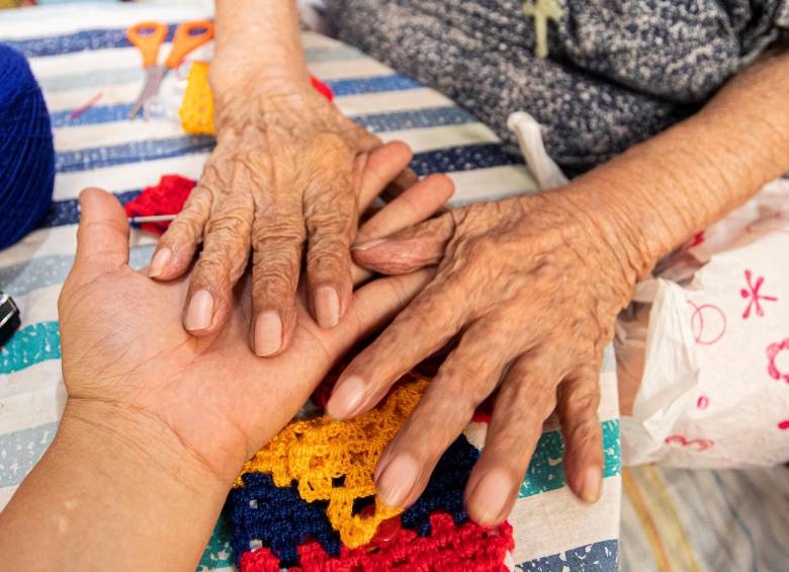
The red yarn at <161, 200> has a depth from the camera of 45 centimeters.
The direct distance between the orange-handled scissors at <176, 56> and the red yarn at <161, 200> works out to 19 centimeters.
Seen from the camera, the colorful crochet blanket at <345, 507> lies at a depth of 34 centimeters.
